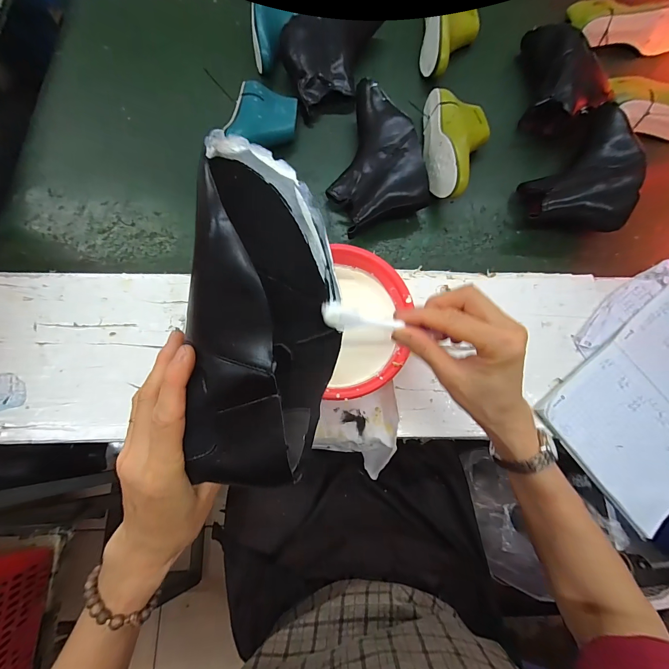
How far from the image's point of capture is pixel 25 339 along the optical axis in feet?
1.43

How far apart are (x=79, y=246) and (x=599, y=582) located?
773 mm

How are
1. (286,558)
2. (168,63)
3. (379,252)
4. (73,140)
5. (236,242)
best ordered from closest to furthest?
(236,242) → (286,558) → (379,252) → (73,140) → (168,63)

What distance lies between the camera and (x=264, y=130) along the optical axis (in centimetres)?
54.1

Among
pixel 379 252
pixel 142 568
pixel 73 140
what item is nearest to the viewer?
pixel 142 568

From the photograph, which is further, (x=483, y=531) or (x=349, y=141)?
(x=349, y=141)

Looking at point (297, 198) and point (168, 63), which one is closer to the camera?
point (297, 198)

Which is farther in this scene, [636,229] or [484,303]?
[636,229]

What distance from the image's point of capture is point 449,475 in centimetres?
48.5

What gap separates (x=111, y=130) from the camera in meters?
0.59

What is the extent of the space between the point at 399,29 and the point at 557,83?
1.089 feet

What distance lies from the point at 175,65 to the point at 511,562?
109.3cm

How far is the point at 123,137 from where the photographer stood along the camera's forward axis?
0.59 m

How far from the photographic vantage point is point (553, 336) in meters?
0.48

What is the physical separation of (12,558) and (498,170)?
94.5cm

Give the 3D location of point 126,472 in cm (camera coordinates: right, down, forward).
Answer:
(-14.2, 9.4, 21.9)

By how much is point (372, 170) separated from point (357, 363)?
12.61 inches

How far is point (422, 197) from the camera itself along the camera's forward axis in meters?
0.53

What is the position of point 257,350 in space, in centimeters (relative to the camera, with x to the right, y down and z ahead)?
(-4.8, 1.0, 20.0)

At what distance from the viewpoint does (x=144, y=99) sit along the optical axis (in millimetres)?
625

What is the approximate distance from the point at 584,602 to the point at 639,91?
0.82 metres

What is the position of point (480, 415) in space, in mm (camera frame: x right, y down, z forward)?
(122, 67, 268)

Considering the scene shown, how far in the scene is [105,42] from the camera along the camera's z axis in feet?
2.21
